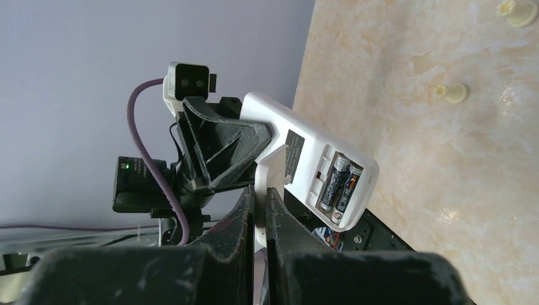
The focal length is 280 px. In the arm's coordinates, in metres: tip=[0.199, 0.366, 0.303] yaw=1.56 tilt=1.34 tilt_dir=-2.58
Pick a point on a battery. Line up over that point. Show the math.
Battery: pixel (356, 169)
Where the gripper would land: (339, 191)
Offset right in the image ≈ 0.014 m
Offset up in the image ≈ 0.013 m
Image right, in the arm's axes = (cos(yaw), sin(yaw)) = (cos(1.56), sin(1.56)) = (0.011, 1.000)
Image up, in the arm's axes = (-sin(yaw), cos(yaw)) = (-1.000, 0.011)
Move = offset right × image right + offset up × image up = 0.014 × (0.011, 1.000) + 0.013 × (-1.000, 0.011) = (-0.013, 0.014) m
New position = tip + move = (0.199, 0.366) + (-0.013, 0.014) = (0.186, 0.380) m
Length of the move = √((-0.013)² + 0.014²) = 0.019 m
Lined up to begin with (within 0.02 m)? 0.019 < 0.02, so yes
